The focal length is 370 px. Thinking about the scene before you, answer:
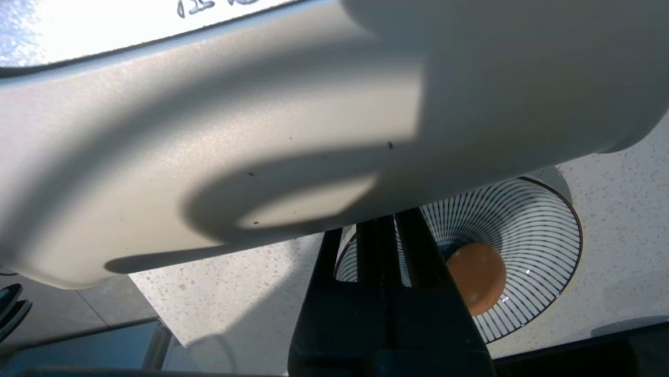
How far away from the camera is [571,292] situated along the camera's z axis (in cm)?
33.2

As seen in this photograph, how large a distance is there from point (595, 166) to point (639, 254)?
0.391ft

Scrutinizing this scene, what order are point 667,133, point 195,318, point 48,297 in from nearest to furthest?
point 667,133, point 195,318, point 48,297

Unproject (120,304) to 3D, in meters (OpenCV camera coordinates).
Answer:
(-0.837, 0.454, 1.434)

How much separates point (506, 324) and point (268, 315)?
19.7 centimetres

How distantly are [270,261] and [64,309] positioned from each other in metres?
1.59

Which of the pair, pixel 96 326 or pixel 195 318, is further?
pixel 96 326

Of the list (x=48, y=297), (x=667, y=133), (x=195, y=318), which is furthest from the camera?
(x=48, y=297)

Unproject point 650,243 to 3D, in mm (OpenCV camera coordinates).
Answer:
(258, 45, 300)

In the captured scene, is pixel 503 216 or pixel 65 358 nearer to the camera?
pixel 503 216

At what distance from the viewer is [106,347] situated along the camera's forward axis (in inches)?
56.18

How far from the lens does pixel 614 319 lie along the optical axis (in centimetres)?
35.8

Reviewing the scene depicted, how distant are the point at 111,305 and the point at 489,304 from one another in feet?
5.17

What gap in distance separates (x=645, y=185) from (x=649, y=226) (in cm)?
4.8

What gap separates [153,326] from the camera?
1454 mm

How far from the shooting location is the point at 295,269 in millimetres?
285

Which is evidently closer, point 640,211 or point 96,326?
point 640,211

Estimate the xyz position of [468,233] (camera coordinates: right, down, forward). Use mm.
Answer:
(93, 32, 259)

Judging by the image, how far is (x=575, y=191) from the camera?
0.863ft

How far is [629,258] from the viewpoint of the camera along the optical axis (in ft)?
1.01

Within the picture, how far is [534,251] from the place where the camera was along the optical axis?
27.0cm

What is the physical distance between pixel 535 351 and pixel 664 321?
0.13 m

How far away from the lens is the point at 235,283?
0.949 feet
